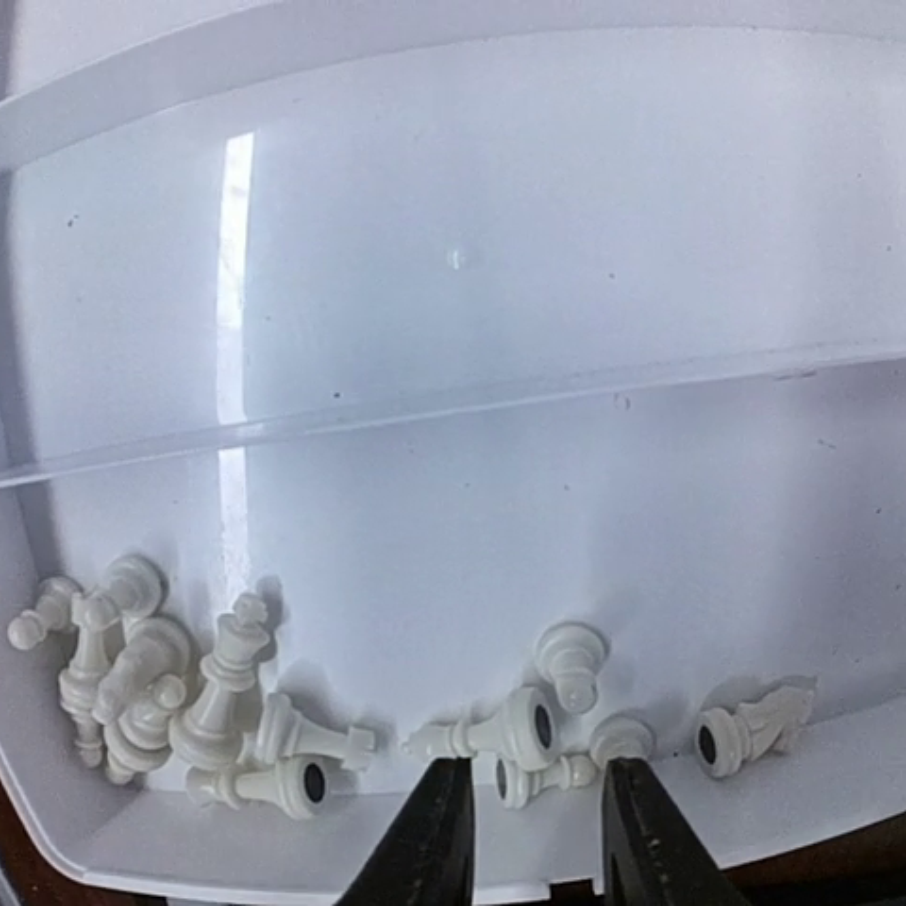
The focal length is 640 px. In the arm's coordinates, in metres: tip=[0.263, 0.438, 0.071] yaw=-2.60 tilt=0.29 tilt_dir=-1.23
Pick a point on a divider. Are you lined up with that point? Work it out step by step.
Divider: at (772, 363)
Going straight down, the gripper lands at: (524, 655)
Offset right in the picture ~ 0.056 m
Offset up in the picture ~ 0.066 m
Picture right, in the arm's axes = (cos(yaw), sin(yaw)) = (cos(-2.60), sin(-2.60)) = (-0.857, -0.516)
Picture up, in the arm's axes = (-sin(yaw), cos(yaw)) = (0.516, -0.857)
Move = offset right * picture right + offset up * picture up = 0.056 * (-0.857, -0.516) + 0.066 * (0.516, -0.857) = (-0.014, -0.085) m
Goal = tip + move = (0.263, 0.438) + (-0.014, -0.085) = (0.249, 0.353) m
Distance to move = sqrt((-0.014)**2 + (-0.085)**2) = 0.086 m
Lined up (within 0.02 m)? 0.086 >= 0.02, so no
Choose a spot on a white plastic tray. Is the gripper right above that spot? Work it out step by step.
White plastic tray: at (457, 325)
Going straight down, the gripper lands at: (524, 655)
Offset right in the picture ~ -0.012 m
Offset up in the picture ~ 0.075 m
Picture right, in the arm's axes = (cos(yaw), sin(yaw)) = (cos(-2.60), sin(-2.60)) = (-0.857, -0.516)
Picture up, in the arm's axes = (-sin(yaw), cos(yaw)) = (0.516, -0.857)
Move = offset right * picture right + offset up * picture up = -0.012 * (-0.857, -0.516) + 0.075 * (0.516, -0.857) = (0.049, -0.058) m
Goal = tip + move = (0.263, 0.438) + (0.049, -0.058) = (0.312, 0.380) m
Distance to move = sqrt(0.049**2 + (-0.058)**2) = 0.076 m
Lined up (within 0.02 m)? 0.076 >= 0.02, so no
